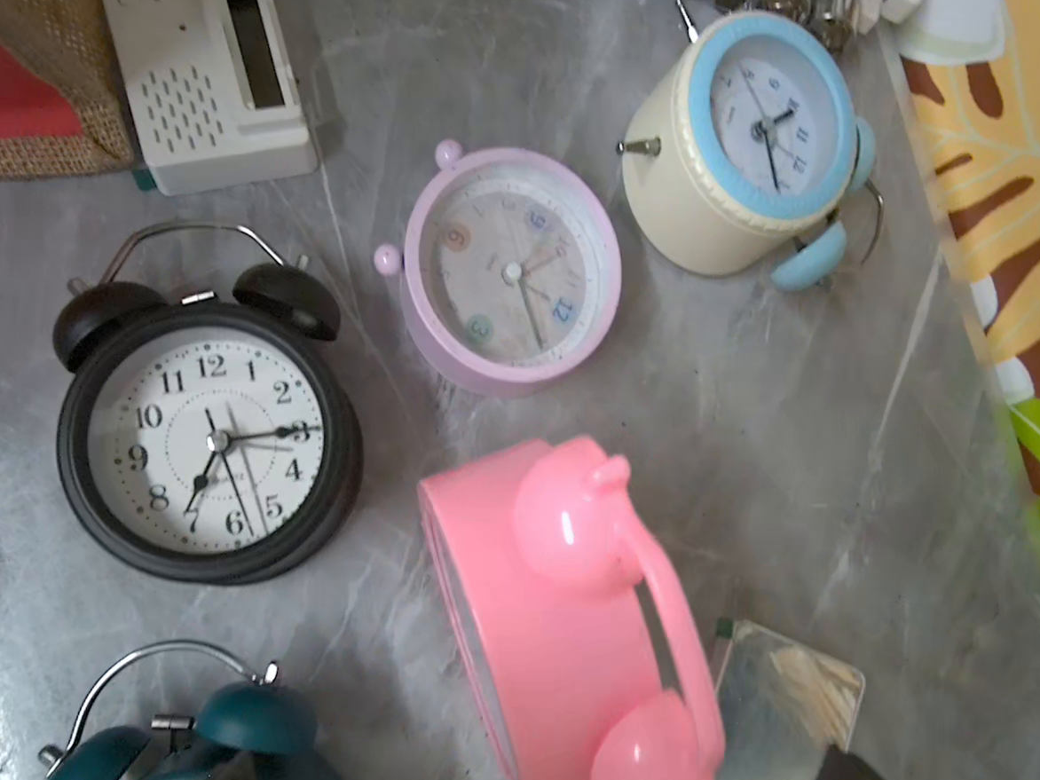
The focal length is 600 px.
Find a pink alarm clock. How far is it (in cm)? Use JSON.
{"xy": [510, 257], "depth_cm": 23.4}
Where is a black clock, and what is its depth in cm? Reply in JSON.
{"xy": [208, 428], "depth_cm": 19.2}
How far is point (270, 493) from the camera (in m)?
0.194
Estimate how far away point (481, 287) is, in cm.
23.0
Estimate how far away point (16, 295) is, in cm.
21.3
